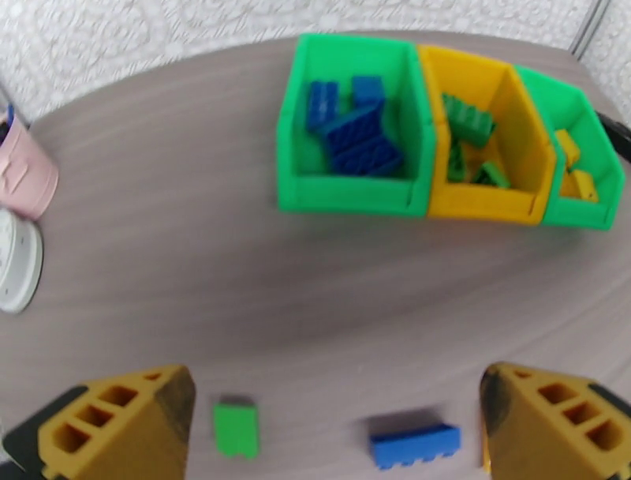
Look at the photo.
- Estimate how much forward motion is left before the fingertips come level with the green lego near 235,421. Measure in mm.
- 57 millimeters
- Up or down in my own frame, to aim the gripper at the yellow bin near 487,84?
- up
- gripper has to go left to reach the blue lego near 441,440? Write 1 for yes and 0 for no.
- 0
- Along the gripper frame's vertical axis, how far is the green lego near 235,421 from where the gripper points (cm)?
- 13.1 centimeters down
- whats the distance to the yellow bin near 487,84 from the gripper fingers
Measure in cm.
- 36.3 centimeters
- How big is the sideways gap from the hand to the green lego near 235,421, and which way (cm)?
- 7.1 centimeters to the left
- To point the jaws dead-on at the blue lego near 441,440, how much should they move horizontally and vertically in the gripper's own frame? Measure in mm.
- 76 millimeters to the right, 133 millimeters down
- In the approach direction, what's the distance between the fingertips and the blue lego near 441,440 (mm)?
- 38 millimeters
